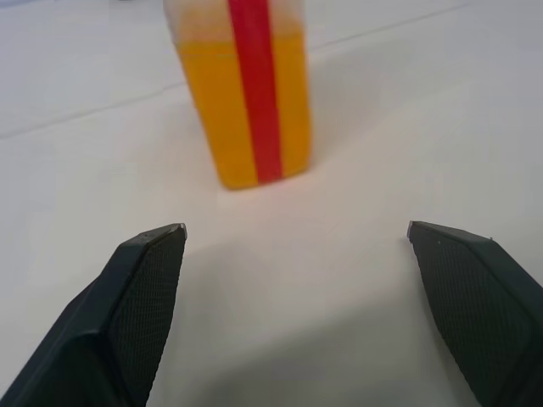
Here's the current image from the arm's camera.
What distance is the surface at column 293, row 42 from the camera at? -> approximately 10.6cm
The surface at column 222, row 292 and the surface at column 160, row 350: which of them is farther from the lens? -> the surface at column 222, row 292
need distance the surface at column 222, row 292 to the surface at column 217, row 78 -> approximately 6.9cm
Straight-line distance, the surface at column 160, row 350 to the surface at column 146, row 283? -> approximately 1.8cm
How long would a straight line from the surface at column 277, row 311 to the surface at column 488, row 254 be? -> approximately 5.8cm
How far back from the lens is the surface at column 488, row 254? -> approximately 7.2cm
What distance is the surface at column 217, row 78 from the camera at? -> approximately 10.8cm
